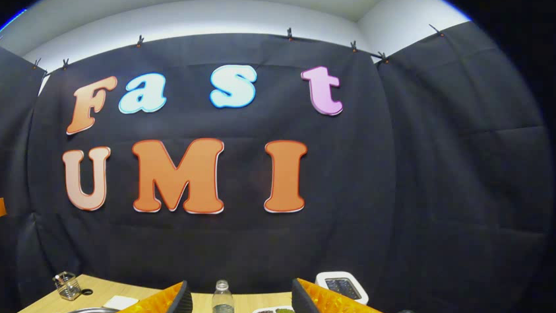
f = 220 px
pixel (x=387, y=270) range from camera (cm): 73
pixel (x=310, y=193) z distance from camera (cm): 82
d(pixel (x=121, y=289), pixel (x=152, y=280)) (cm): 14
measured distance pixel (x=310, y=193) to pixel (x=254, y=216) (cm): 24
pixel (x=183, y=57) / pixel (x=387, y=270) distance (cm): 142
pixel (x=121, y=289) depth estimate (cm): 47
